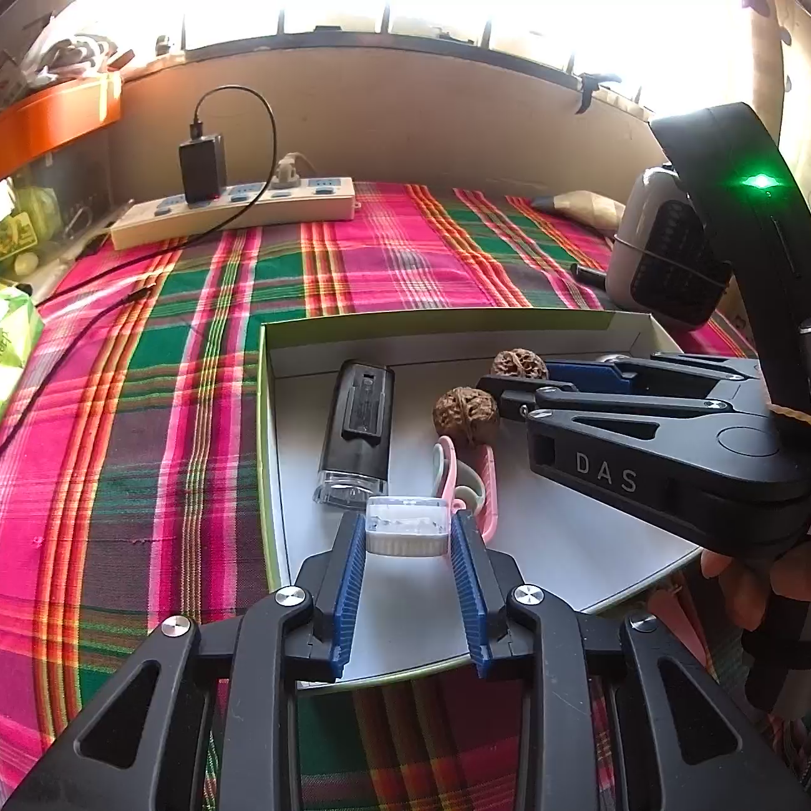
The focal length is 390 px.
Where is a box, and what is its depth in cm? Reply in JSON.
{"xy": [570, 544], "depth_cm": 14.7}
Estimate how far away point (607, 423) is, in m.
0.092
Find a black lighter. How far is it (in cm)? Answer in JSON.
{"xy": [359, 426], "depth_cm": 14.5}
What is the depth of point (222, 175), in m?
0.292
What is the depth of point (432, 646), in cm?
11.7
